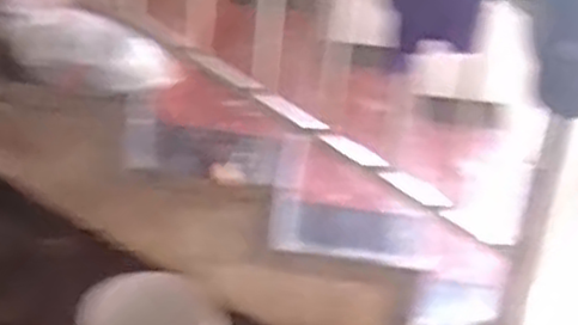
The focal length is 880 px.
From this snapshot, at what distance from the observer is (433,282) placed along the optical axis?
1.78 metres

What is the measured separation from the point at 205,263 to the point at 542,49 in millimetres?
750

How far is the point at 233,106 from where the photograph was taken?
189.5 cm

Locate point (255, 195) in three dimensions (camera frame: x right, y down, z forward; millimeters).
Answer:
(-66, 65, 1716)

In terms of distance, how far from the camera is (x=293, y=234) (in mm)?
1746

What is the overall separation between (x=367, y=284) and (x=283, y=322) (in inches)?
7.44

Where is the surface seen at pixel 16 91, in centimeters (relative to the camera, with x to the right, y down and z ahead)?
(-51.8, -13.5, 162.9)

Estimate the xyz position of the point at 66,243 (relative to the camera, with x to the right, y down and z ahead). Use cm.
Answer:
(-54.8, 19.9, 212.5)

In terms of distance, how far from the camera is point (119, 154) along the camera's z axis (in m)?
1.68

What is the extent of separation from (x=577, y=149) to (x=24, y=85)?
4.153 feet

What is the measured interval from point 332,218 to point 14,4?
74.2cm

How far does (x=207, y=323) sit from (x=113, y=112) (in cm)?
45.6

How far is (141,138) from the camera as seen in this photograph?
5.471 feet

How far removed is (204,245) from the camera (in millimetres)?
1739

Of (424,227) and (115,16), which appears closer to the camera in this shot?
(115,16)

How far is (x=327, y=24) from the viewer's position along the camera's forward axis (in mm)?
1688

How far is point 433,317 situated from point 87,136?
2.546 feet

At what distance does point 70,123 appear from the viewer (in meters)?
1.65

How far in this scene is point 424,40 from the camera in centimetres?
158.4

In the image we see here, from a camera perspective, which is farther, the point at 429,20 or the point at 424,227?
the point at 424,227

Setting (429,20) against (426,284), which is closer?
(429,20)
